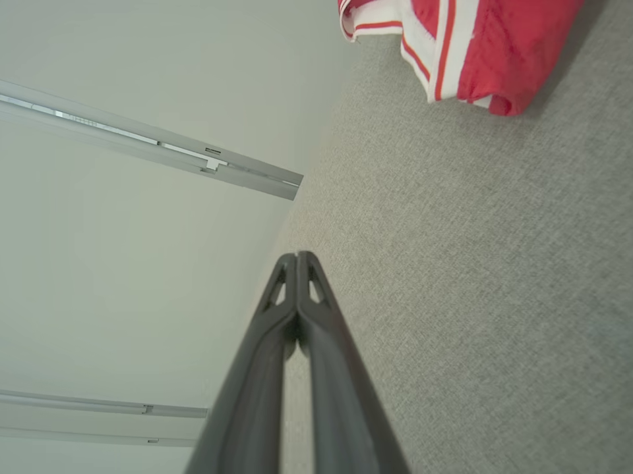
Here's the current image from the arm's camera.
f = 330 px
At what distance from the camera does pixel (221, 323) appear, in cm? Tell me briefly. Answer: 101.2cm or so.
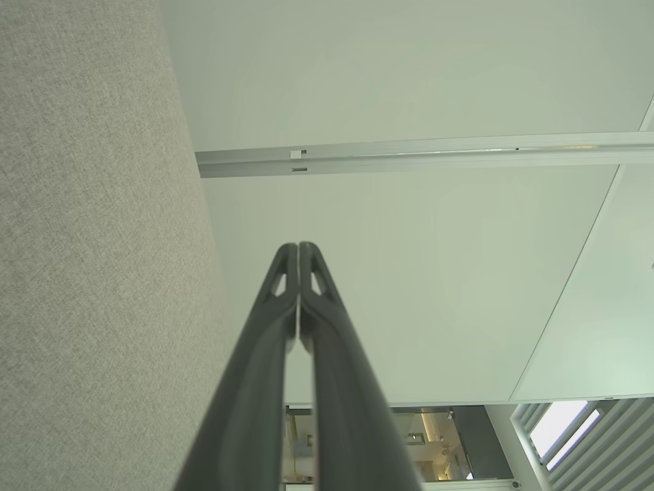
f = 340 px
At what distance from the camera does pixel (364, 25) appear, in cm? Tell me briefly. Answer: 59.9cm or so.
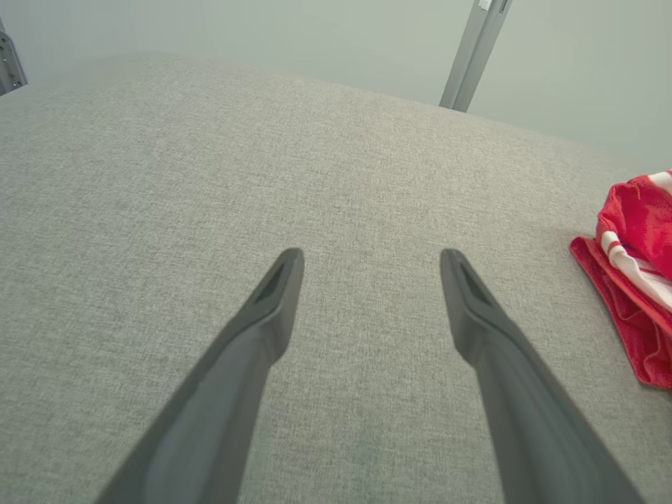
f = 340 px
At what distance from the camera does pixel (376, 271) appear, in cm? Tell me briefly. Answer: 20.8cm or so.
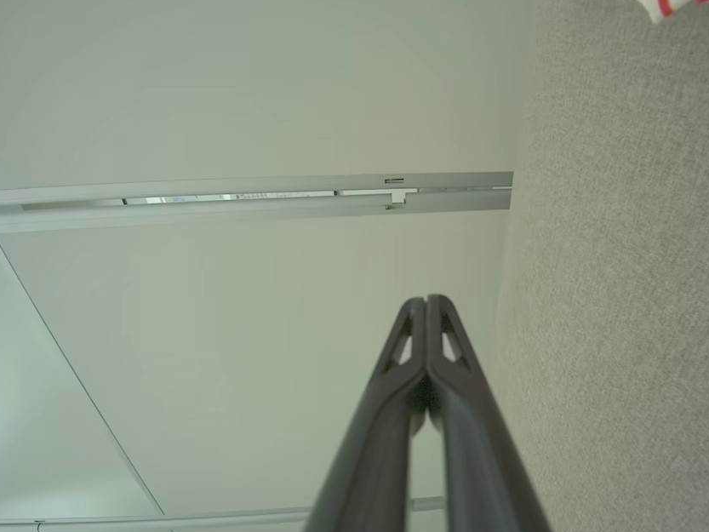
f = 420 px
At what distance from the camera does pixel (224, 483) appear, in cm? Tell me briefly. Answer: 119.3cm or so.
